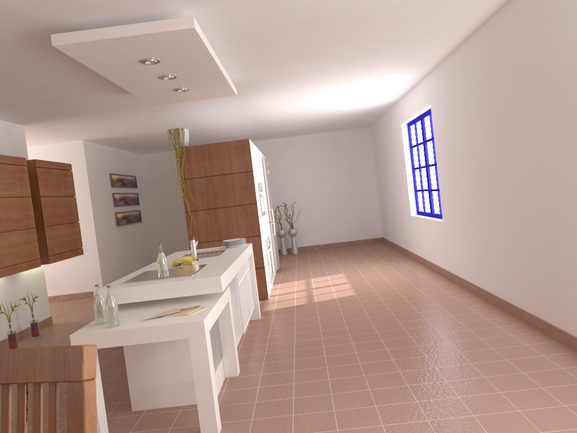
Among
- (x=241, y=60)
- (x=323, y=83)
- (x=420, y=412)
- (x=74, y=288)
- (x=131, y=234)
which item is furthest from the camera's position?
(x=131, y=234)

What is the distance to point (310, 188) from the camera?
35.6ft

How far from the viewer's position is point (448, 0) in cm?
356

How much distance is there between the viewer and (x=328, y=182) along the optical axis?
10839 mm

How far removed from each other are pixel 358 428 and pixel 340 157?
8549 millimetres

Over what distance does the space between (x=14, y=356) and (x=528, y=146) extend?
3692 millimetres

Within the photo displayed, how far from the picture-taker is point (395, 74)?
5780mm

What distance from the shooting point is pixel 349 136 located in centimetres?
1078

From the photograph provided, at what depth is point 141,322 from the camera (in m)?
2.82

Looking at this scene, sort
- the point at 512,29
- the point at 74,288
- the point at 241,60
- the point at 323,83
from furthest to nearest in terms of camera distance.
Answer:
the point at 74,288 → the point at 323,83 → the point at 241,60 → the point at 512,29

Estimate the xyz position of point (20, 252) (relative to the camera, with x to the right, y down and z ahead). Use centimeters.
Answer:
(-275, 37, 514)

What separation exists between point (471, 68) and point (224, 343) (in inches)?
130

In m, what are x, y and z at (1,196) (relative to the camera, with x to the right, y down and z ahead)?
(-2.83, -0.20, 4.92)

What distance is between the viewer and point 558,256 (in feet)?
11.3

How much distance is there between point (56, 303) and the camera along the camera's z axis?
7.83 m

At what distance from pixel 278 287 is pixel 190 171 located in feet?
6.64

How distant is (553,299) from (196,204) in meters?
4.06

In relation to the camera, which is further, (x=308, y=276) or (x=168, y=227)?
(x=168, y=227)

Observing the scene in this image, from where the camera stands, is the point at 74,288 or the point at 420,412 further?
the point at 74,288

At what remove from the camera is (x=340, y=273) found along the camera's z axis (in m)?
7.46

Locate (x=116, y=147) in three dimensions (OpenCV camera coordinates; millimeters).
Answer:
(-3164, -1269, 9185)

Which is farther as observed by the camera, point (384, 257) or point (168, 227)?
point (168, 227)

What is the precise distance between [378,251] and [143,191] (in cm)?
509
